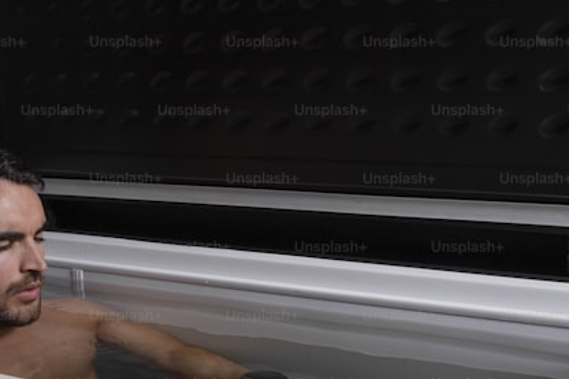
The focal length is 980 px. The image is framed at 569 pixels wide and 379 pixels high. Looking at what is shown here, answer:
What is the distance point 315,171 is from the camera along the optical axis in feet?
5.84

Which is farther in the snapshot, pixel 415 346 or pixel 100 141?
pixel 100 141

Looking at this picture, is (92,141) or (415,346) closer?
(415,346)

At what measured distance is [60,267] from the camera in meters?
1.96

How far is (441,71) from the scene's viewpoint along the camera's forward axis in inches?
64.1

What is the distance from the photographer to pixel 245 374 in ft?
5.36

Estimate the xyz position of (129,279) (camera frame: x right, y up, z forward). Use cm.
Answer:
(-30, -18, 190)

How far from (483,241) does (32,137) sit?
3.06 ft

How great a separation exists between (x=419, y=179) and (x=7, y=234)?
2.29ft

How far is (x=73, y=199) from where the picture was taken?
6.75 feet

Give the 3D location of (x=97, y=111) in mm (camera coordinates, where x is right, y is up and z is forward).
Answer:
(-377, 157, 1949)

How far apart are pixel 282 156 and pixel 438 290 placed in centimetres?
36

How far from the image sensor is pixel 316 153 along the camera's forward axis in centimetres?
177

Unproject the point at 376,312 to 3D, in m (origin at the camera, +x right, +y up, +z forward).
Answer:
(0.15, -0.20, 1.70)

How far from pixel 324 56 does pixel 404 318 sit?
0.46m

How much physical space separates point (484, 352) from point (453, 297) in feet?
0.32

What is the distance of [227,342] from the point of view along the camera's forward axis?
1.77 m

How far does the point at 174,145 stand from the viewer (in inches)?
74.8

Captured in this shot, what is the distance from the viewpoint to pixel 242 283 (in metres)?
1.78

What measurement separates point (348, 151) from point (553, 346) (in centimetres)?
45
